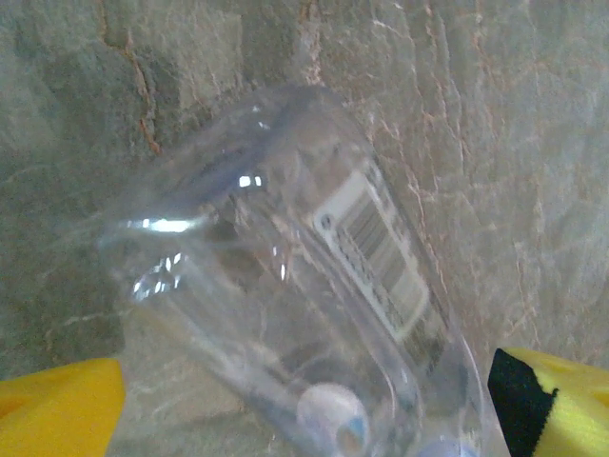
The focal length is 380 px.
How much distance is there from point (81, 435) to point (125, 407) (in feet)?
0.102

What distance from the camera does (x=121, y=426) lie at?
4.36 inches

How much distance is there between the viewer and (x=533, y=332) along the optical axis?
0.632 feet

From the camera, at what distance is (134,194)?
0.093 m

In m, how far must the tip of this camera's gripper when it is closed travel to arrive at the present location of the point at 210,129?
0.065

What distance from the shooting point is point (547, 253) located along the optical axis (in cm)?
17.7

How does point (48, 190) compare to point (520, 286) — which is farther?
point (520, 286)

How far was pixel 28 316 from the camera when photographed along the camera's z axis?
0.091 metres

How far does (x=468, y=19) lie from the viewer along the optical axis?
119 mm

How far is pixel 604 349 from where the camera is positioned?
23.5 cm

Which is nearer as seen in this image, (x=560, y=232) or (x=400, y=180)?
(x=400, y=180)

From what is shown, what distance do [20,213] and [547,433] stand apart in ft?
0.395

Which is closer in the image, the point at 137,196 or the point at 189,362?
the point at 137,196

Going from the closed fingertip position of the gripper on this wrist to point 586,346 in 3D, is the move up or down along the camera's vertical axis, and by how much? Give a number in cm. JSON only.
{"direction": "down", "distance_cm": 3.6}

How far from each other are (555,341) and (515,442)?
0.154m

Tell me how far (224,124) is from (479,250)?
0.381 feet

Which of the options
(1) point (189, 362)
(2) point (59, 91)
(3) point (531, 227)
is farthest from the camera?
(3) point (531, 227)

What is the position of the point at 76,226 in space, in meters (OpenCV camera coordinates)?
(-0.054, -0.001, 0.090)

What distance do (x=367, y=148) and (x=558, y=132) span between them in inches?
3.71

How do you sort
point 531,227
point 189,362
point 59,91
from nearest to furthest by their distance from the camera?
1. point 59,91
2. point 189,362
3. point 531,227

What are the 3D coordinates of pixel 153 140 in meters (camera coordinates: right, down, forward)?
(-0.036, -0.022, 0.092)

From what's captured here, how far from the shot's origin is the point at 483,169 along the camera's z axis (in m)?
0.142

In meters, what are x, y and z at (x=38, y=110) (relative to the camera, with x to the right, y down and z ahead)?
(-0.057, -0.026, 0.080)

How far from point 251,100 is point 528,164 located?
11.9cm

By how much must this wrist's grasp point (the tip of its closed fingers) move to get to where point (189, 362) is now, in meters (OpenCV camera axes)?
(-0.035, 0.006, 0.021)

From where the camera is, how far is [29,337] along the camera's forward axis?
9.3 centimetres

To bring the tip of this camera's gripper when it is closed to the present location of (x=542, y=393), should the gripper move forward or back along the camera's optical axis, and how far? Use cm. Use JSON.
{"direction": "back", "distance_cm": 2.1}
